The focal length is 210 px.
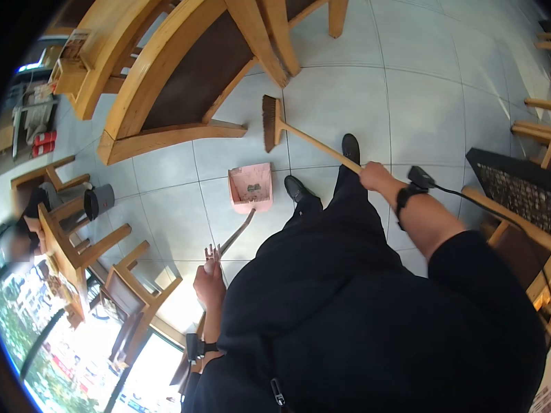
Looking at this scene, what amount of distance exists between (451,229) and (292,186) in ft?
3.393

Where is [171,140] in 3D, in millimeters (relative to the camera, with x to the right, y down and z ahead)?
(-294, -185, 521)

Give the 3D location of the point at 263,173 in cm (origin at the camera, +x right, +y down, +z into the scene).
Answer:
(-7.3, -18.8, 121.0)

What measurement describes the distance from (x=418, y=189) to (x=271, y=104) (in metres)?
0.991

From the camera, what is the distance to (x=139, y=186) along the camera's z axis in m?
1.449

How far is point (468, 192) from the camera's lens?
1074mm

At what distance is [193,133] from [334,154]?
0.499 m

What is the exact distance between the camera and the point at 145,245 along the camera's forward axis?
159.4cm

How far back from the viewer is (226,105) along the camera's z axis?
44.87 inches

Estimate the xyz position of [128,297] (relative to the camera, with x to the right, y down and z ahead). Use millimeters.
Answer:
(-1263, 712, 1324)

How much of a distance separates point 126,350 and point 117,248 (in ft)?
3.528

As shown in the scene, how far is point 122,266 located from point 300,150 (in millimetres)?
1528

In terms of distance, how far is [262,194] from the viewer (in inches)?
49.16

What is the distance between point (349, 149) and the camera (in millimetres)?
1094

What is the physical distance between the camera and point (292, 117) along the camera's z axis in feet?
3.651

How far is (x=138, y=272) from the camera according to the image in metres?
1.855

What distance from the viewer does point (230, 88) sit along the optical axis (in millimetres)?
676
